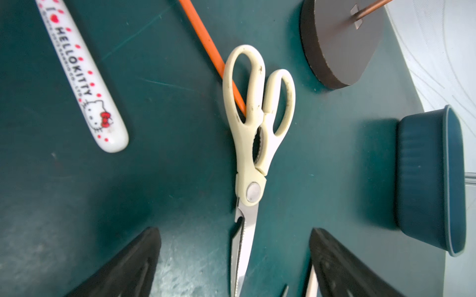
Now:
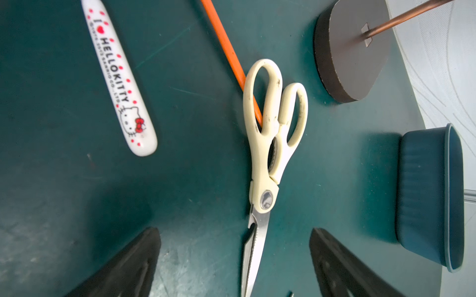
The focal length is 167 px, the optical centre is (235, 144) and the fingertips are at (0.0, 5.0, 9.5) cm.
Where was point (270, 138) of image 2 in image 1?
[254, 128]
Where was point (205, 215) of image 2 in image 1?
[188, 211]
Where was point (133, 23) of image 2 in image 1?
[96, 11]
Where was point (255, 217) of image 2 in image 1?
[242, 210]
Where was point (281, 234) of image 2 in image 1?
[273, 227]
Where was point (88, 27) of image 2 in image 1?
[41, 16]
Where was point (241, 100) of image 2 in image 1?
[221, 89]
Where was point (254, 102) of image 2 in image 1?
[234, 91]
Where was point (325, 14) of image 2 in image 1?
out of view
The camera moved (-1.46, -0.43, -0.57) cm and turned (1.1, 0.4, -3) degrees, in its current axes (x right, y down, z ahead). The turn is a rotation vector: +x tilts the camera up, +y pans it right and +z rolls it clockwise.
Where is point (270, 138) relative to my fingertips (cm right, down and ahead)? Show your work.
In image 1: (254, 128)
Lens distortion: small
With the camera's turn undone = (254, 128) rotated by (-1.1, -0.4, 3) degrees = (254, 132)
Disparity in x = 254 - 270 = -16 px
Pixels from centre = 254 - 235 = 19 px
Depth = (focal length * move right - pixels from centre * move ahead) / disparity = (167 * (-1.46) - 19 * (-0.57)) / (-16) = (-243.82 - (-10.83)) / (-16) = -232.99 / (-16) = 14.6 cm
Right of the camera = (x - centre x) * depth / focal length = (270 - 235) * 14.6 / 167 = 3.1 cm
Down from the camera = (y - centre y) * depth / focal length = (138 - 144) * 14.6 / 167 = -0.5 cm
Offset = (right, down, depth) - fingertips = (3.1, -0.5, 14.6) - (0.0, 5.0, 9.5) = (3.1, -5.5, 5.1) cm
Would the fingertips close on that exact spot? no
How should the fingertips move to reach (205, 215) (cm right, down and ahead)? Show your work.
In image 1: (188, 211)
Lens distortion: small
With the camera's turn undone = (188, 211) rotated by (-1.1, -0.4, 3) degrees = (183, 212)
Disparity in x = 183 - 205 = -22 px
Pixels from centre = 183 - 235 = -52 px
Depth = (focal length * move right - pixels from centre * move ahead) / disparity = (167 * (-1.46) - (-52) * (-0.57)) / (-22) = (-243.82 - 29.64) / (-22) = -273.46 / (-22) = 12.4 cm
Right of the camera: about -2.2 cm
Down from the camera: about 5.0 cm
Offset = (right, down, depth) - fingertips = (-2.2, 5.0, 12.4) - (0.0, 5.0, 9.5) = (-2.2, 0.0, 2.9) cm
Would the fingertips close on that exact spot? no
